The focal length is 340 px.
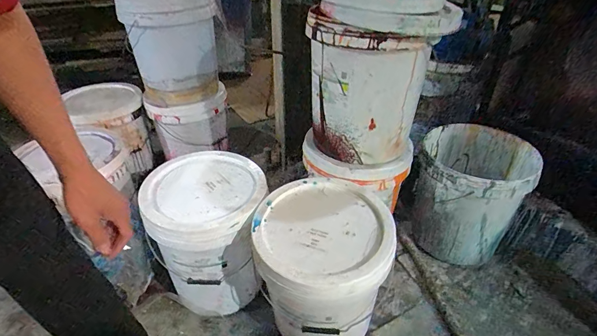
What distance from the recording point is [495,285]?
1.043 m

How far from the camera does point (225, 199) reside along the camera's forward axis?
84.7 centimetres

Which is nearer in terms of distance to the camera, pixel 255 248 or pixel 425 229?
pixel 255 248

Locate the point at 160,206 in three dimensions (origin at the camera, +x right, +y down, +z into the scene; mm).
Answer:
(-326, 92, 811)

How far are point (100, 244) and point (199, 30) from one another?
0.925m

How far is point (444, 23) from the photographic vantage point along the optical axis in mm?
685

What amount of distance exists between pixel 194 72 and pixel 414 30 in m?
0.822

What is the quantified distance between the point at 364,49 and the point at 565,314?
36.28 inches

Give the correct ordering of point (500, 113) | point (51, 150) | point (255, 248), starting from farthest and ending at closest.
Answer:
point (500, 113), point (255, 248), point (51, 150)

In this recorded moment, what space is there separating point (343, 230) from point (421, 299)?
0.428 metres

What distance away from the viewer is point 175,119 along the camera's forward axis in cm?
127.8

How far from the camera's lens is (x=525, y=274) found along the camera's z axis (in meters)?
1.059

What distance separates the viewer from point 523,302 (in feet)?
3.283

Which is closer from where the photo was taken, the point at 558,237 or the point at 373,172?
the point at 373,172

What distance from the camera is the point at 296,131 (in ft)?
4.038

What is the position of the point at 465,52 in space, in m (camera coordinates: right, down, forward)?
(0.605, -0.419, 1.257)

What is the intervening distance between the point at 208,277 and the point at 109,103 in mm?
826

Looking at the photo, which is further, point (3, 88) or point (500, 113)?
point (500, 113)

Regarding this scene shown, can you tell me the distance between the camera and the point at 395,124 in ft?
2.727

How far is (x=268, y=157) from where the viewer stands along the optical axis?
1.484 m

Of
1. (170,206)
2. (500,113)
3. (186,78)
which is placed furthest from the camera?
(500,113)

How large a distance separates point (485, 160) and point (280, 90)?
727 mm

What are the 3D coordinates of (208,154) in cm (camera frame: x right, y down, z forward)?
(-26.1, -4.0, 99.9)
